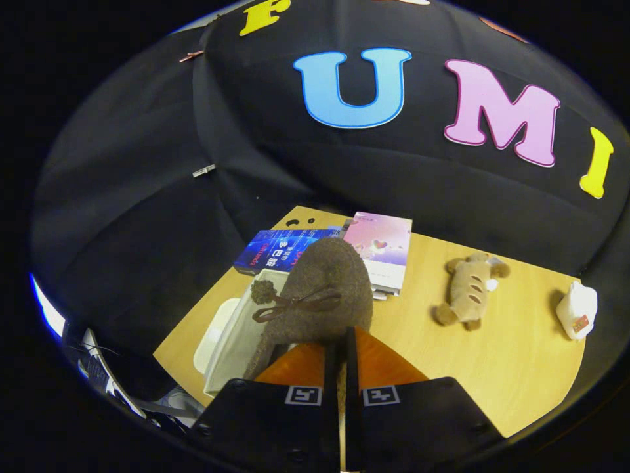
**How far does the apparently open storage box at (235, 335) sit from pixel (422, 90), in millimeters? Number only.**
738

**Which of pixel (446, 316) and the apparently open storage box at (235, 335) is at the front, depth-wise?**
apparently open storage box at (235, 335)

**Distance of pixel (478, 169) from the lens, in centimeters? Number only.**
44.9

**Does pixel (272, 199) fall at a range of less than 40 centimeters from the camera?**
No

